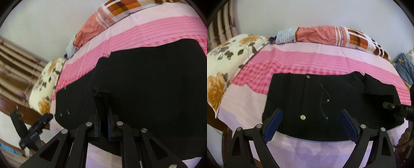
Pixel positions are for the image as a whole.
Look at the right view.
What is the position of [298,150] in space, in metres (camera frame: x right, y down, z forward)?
(-0.027, 0.141, 0.139)

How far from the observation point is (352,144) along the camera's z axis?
143 millimetres

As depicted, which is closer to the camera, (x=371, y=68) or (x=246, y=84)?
(x=246, y=84)

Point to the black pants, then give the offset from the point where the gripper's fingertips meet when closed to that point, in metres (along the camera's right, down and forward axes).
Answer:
(310,100), offset (0.000, -0.003, 0.060)

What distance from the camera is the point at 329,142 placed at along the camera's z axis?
0.152 metres

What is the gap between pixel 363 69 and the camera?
1.111 ft

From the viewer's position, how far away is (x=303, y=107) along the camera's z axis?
0.181 m

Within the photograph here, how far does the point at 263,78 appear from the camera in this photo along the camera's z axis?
269mm

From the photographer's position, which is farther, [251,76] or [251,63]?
[251,63]

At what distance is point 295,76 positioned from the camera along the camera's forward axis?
0.224 meters

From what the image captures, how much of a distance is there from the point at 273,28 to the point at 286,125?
2.538 feet

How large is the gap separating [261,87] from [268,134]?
0.749 feet

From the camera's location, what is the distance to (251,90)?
0.779ft

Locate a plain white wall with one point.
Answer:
(310, 13)

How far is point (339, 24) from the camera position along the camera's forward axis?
1.522 ft

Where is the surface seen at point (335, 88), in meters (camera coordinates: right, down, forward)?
(0.070, 0.003, 0.218)

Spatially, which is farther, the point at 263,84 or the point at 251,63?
the point at 251,63

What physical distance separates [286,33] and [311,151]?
64.8 centimetres

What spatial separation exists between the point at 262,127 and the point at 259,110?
16.6cm
